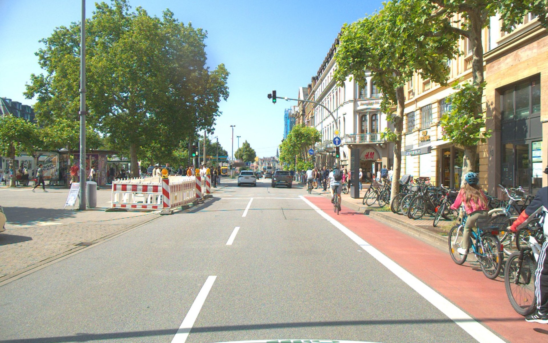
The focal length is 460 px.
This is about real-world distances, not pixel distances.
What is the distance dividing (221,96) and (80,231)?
37540 millimetres

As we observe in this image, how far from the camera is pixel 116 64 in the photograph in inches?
1763

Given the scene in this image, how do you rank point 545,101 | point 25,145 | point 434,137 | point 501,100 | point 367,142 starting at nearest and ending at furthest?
point 545,101 → point 501,100 → point 434,137 → point 25,145 → point 367,142

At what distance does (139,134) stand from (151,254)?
38.6 m

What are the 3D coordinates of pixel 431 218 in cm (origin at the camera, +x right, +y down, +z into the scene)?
(469, 145, 1416)

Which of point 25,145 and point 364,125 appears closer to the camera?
point 25,145

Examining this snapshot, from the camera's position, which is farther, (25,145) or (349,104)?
(349,104)

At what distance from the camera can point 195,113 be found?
4702 cm

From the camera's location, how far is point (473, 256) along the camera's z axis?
8586mm

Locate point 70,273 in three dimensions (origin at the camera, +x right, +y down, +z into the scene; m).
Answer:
(-3.15, 1.51, 6.97)

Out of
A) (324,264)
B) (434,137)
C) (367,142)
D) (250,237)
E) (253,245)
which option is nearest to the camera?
(324,264)

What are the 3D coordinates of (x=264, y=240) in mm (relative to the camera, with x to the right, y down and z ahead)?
(-306, 1477, 9979)

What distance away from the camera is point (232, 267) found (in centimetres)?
722

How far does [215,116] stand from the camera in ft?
156

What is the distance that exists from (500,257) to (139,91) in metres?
45.6

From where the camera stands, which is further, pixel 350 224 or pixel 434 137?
pixel 434 137

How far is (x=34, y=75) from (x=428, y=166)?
37.8 metres

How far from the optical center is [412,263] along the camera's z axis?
770 centimetres

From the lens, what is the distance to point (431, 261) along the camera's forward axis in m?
7.95

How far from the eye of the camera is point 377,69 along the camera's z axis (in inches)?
679

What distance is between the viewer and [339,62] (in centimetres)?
1786

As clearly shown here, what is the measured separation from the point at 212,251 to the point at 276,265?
6.37 ft

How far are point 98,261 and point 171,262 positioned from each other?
1.42 metres
